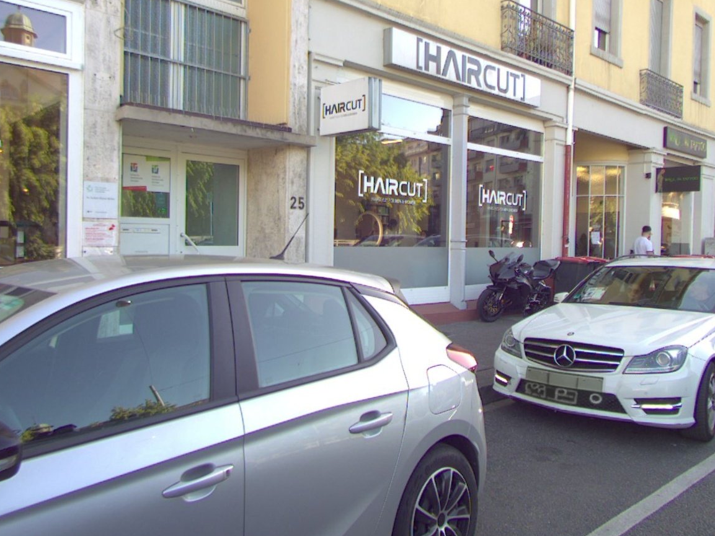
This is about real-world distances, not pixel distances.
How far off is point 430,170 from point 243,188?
347 cm

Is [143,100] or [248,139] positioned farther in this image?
[248,139]

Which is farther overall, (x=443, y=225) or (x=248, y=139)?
(x=443, y=225)

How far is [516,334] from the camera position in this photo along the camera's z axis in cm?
587

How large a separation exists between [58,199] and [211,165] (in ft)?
9.72

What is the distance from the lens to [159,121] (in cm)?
639

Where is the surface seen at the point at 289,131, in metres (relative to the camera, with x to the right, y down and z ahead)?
(-0.83, -1.59, 7.32)

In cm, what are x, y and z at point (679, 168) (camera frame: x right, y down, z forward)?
(780, -234, 1542)

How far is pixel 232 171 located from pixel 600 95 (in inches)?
343

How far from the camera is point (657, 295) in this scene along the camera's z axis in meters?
7.04

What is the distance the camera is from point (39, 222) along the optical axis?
19.4 feet

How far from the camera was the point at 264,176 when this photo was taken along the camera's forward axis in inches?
313

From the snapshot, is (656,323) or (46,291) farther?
(656,323)

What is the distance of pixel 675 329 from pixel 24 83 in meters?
7.63

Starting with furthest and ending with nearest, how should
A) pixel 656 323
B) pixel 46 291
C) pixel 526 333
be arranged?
pixel 526 333 > pixel 656 323 > pixel 46 291

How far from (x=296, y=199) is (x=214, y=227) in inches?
71.4

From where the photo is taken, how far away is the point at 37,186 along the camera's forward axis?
7106mm

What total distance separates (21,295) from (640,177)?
16207 millimetres

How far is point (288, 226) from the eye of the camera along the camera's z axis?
7.65 metres

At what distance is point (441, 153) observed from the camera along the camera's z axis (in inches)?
403

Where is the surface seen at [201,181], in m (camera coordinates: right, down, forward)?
(-2.41, -1.28, 9.27)

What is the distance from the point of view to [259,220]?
26.4 ft

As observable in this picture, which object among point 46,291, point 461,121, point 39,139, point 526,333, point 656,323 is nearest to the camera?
point 46,291
